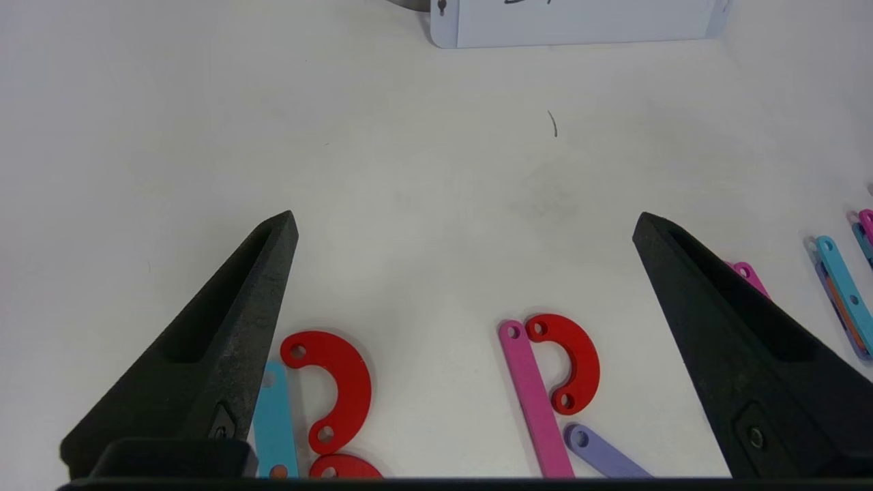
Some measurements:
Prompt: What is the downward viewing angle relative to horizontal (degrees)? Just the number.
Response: 65

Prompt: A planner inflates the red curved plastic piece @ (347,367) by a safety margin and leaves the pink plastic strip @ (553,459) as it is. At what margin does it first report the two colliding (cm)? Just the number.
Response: 9.1

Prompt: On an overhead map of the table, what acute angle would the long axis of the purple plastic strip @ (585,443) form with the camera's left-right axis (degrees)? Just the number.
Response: 33

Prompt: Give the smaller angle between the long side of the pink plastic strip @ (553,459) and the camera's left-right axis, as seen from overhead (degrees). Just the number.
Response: 74

